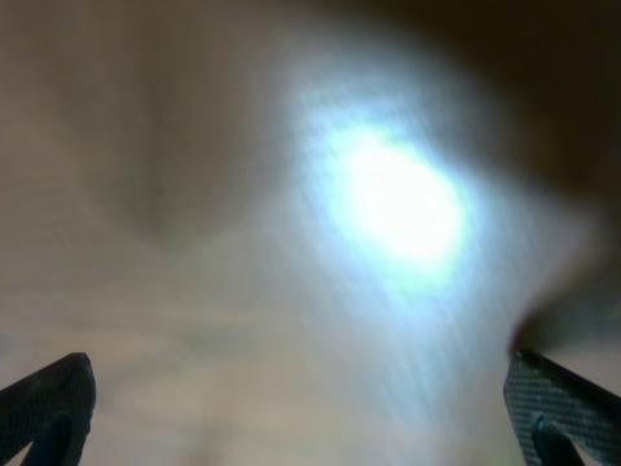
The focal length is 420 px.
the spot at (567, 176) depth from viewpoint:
7 cm
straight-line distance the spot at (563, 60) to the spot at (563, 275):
4 cm
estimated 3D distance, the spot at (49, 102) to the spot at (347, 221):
7 cm
